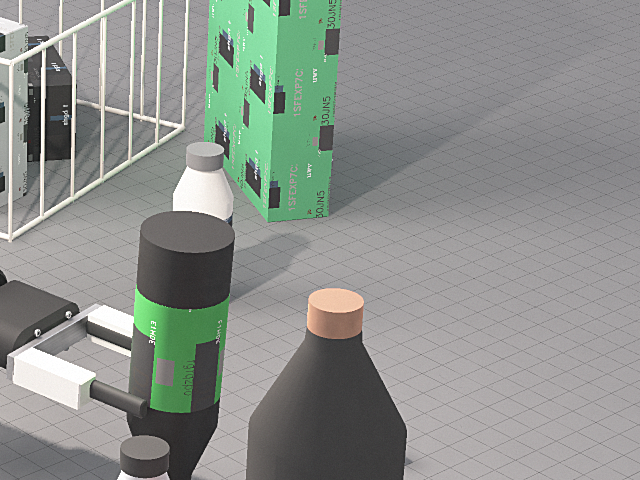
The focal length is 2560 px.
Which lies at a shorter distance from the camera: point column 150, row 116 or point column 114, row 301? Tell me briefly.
Should be point column 114, row 301.
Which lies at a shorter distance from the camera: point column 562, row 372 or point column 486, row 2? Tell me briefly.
Should be point column 562, row 372.
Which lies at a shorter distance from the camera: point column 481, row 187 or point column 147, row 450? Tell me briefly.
Should be point column 147, row 450.
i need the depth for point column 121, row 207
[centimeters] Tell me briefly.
224 centimetres or so.
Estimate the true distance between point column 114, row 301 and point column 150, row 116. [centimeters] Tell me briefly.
roughly 40 centimetres
